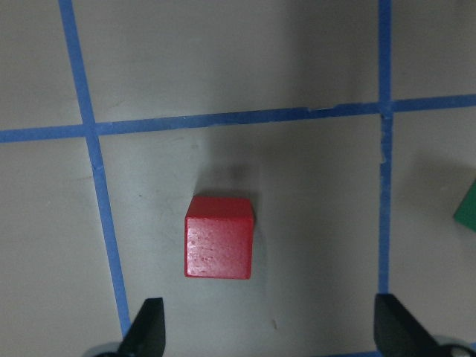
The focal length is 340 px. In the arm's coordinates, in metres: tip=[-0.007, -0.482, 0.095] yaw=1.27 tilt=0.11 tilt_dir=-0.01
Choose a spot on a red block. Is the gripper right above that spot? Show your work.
Red block: pixel (219, 247)
Spot straight below the gripper: (254, 235)
Gap right in the picture ≈ -0.024 m
Gap up in the picture ≈ -0.006 m
Picture right, in the arm's axes = (cos(yaw), sin(yaw)) = (cos(1.27), sin(1.27)) = (0.296, 0.955)
Picture up, in the arm's axes = (-sin(yaw), cos(yaw)) = (-0.955, 0.296)
Move = gap right × picture right + gap up × picture up = -0.024 × (0.296, 0.955) + (-0.006) × (-0.955, 0.296) = (-0.001, -0.025) m
Goal = tip + move = (-0.007, -0.482) + (-0.001, -0.025) = (-0.008, -0.507) m
Length of the move = √((-0.001)² + (-0.025)²) = 0.025 m
Lined up (within 0.02 m)? 0.025 ≥ 0.02, so no
